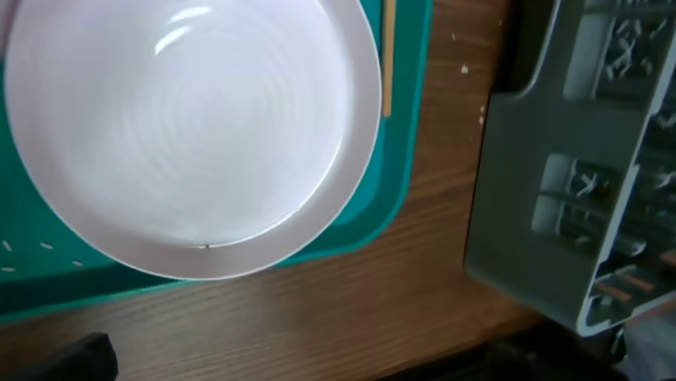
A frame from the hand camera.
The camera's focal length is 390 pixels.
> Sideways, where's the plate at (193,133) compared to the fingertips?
left 5.8 centimeters
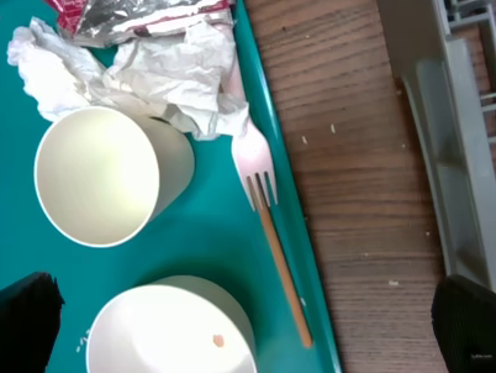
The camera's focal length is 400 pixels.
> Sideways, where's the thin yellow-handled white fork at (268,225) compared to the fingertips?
right 1.4 centimeters
